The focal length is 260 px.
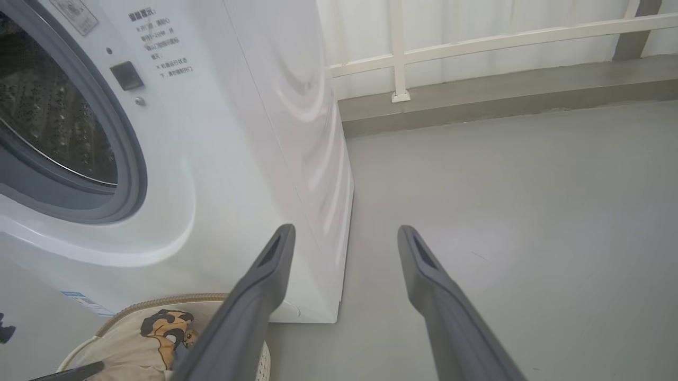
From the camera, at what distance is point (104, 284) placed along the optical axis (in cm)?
47.5

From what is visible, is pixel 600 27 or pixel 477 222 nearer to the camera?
pixel 477 222

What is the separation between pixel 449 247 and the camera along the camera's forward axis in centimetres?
57.6

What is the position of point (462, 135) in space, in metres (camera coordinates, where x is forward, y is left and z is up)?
(0.901, -0.433, 0.261)

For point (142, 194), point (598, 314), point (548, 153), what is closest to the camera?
point (142, 194)

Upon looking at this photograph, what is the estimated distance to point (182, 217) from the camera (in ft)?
1.12

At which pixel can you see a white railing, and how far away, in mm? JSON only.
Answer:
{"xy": [478, 46], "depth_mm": 939}

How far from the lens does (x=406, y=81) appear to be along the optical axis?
43.92 inches

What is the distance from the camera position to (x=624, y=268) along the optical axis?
1.487ft

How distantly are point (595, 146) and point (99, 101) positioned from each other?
106.7cm

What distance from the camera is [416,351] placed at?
17.15 inches

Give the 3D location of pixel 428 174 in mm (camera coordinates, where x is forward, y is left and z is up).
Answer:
(785, -273, 110)

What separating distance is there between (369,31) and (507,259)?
939 millimetres

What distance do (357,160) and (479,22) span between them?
0.69 metres

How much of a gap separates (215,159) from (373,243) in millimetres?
450

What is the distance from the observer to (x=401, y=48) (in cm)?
96.8

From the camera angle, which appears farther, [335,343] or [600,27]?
[600,27]

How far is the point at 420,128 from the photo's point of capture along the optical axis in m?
1.00
